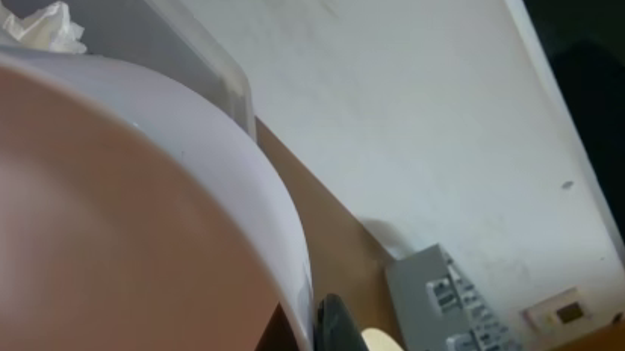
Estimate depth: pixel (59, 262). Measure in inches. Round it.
5 in

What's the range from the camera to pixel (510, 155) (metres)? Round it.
0.80 m

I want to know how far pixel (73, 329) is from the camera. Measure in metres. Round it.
0.14 m

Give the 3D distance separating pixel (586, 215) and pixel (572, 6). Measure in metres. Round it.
0.44 m

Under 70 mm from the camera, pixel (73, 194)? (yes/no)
no

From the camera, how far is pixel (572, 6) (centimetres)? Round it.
66 cm

